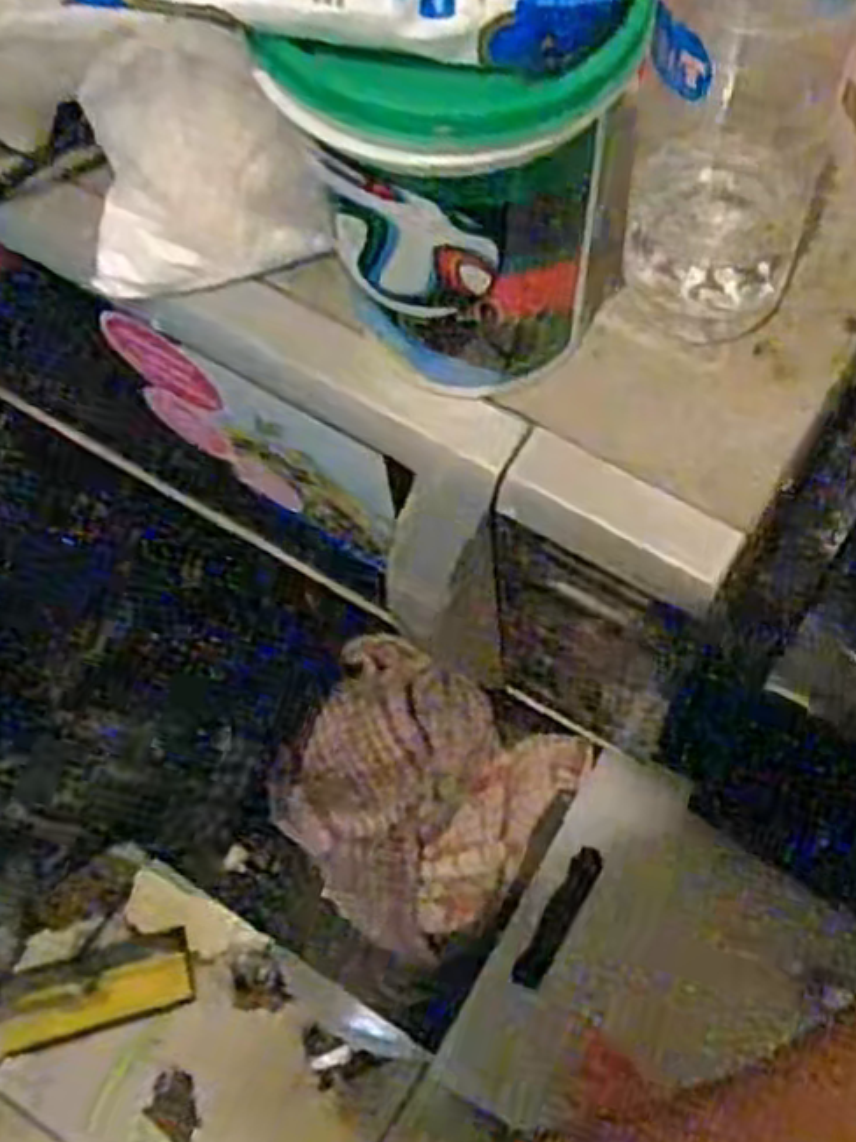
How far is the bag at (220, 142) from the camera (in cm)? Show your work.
Edge pixels: (185, 17), (185, 293)
Real size ≈ 9.7 cm
Size in the image = 293 - 17 = 276 px
Focal length ≈ 1200 px
Depth = focal length × real size / size in the image = 1200 × 9.7 / 276 = 42.2 cm
